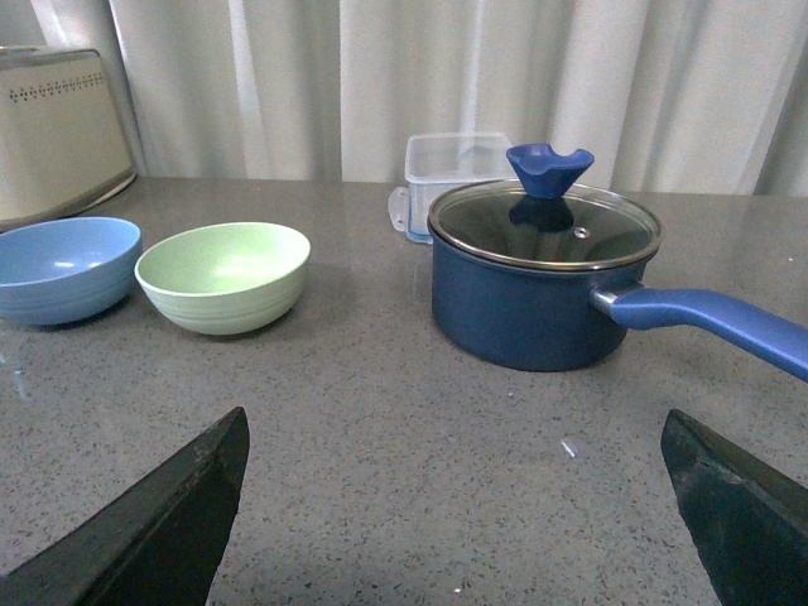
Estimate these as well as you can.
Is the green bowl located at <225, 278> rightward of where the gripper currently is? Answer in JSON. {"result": false}
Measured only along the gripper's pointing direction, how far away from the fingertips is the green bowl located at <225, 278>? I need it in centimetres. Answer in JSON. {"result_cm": 33.7}
